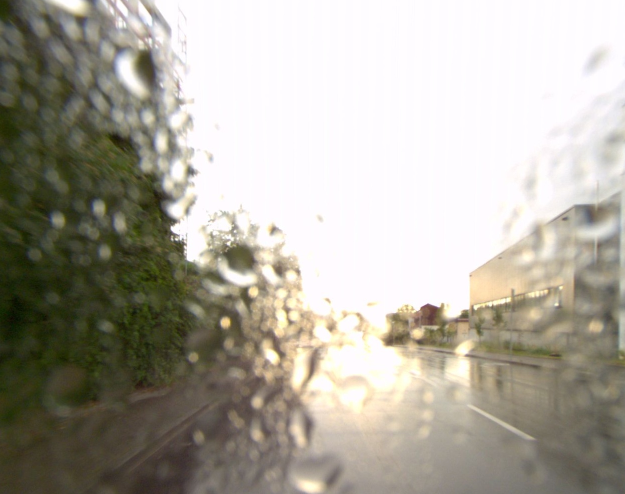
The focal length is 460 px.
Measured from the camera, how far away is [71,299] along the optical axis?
5.92 meters

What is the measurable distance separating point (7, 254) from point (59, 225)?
4.16 feet

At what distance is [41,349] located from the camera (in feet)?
22.0

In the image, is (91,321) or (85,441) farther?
(91,321)

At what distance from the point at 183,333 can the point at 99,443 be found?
6.01 meters

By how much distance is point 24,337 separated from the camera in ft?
19.0

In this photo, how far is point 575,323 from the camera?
2604 cm

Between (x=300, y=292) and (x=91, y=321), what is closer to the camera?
(x=91, y=321)

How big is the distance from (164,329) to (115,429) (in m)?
3.36

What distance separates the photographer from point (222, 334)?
70.4 feet

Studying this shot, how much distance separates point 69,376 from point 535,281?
34.2 meters

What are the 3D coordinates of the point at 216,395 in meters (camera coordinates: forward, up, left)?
(10.71, -3.63, 2.37)

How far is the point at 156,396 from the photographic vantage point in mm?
10380

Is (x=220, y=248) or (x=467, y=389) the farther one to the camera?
(x=220, y=248)

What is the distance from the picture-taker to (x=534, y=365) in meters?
17.5

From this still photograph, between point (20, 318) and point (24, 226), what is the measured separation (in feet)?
3.78

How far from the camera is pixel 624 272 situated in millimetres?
22417

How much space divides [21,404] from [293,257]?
37.7 meters

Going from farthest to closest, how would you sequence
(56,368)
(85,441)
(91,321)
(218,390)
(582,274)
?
(582,274)
(218,390)
(91,321)
(56,368)
(85,441)

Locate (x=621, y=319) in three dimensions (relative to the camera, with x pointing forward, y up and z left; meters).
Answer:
(21.91, -3.59, -15.08)

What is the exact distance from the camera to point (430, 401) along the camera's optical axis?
10.0 m

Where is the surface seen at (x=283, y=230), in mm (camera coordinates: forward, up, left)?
(37305, 1016, 2311)

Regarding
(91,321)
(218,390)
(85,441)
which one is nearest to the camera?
(85,441)
